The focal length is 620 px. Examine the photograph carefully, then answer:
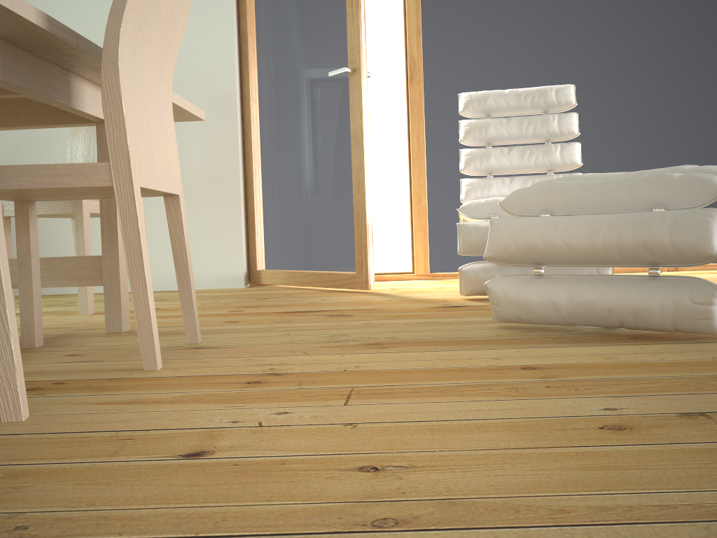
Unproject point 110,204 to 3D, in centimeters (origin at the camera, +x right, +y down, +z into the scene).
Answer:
(-74, -14, 185)

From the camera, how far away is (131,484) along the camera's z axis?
694 mm

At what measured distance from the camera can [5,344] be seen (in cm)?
95

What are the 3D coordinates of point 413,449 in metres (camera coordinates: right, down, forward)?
(0.07, 0.25, 0.77)

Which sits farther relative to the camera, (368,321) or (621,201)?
(368,321)

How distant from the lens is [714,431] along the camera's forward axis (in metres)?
0.80

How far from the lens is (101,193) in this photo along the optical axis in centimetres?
147

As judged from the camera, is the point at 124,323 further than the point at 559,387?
Yes

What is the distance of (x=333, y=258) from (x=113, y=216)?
1.29 meters

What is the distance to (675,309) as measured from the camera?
141 cm

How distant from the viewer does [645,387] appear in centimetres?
103

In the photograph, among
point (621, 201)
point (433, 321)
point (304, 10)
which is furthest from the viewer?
point (304, 10)

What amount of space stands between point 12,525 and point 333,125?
249cm

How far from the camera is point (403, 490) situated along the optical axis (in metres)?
0.65

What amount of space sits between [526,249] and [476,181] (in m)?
1.39

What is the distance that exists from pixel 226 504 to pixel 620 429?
20.4 inches

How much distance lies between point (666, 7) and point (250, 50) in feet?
7.56

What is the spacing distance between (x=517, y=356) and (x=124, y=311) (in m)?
1.18

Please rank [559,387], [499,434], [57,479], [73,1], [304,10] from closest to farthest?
[57,479]
[499,434]
[559,387]
[304,10]
[73,1]

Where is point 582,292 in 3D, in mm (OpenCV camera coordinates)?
(552, 104, 1531)

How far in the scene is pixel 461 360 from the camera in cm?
129

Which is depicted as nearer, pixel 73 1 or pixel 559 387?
pixel 559 387

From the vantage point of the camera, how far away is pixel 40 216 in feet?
8.20
